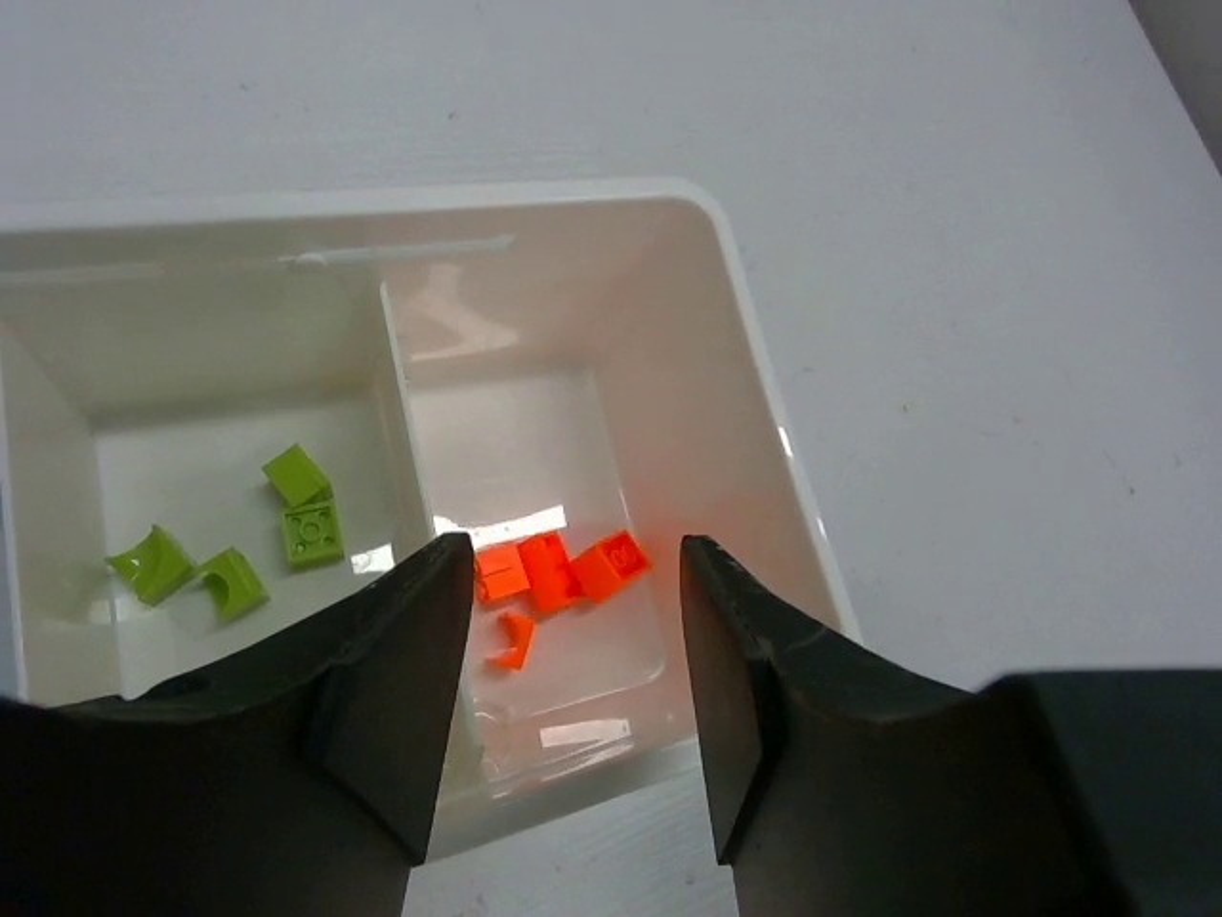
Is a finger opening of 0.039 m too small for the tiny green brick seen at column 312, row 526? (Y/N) N.
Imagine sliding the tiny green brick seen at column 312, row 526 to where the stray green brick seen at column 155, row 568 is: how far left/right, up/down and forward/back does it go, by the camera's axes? 0.039 m to the left / 0.011 m down / 0.015 m back.
